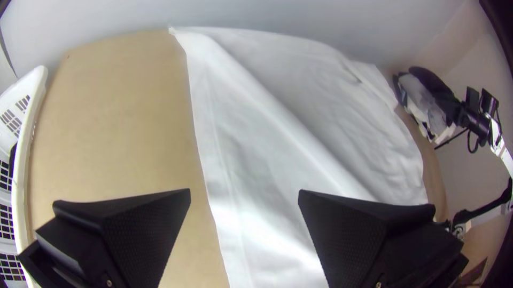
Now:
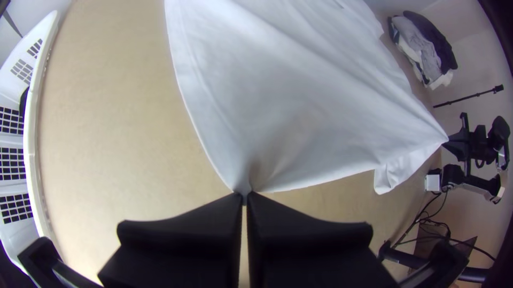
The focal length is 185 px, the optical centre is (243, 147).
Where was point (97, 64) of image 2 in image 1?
[92, 175]
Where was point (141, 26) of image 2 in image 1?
[146, 126]
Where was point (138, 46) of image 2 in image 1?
[145, 159]
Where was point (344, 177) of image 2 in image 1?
hidden
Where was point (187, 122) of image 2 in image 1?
[222, 270]
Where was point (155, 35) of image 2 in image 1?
[166, 145]
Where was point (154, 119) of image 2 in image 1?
[182, 267]
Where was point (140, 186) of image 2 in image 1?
out of view
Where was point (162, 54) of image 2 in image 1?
[179, 177]
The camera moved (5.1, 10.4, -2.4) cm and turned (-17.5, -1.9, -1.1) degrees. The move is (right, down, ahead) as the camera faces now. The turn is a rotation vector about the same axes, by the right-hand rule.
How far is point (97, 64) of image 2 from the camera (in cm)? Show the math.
Match in image 1: (92, 175)
Lens distortion: too large to triangulate
Depth ≈ 18.9 cm
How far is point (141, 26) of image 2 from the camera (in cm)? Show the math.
Match in image 1: (146, 126)
Lens distortion: too large to triangulate
Depth ≈ 21.0 cm
